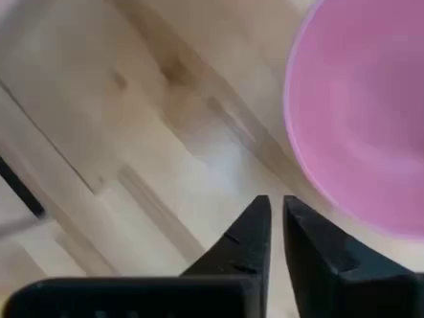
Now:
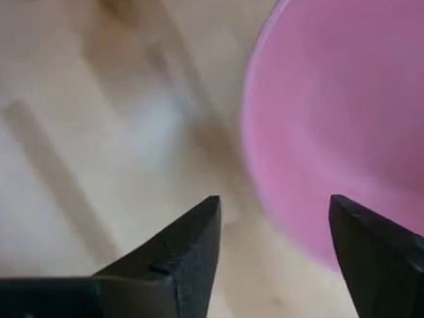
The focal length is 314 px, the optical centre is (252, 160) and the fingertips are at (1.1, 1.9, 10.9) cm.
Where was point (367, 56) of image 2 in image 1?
[383, 54]
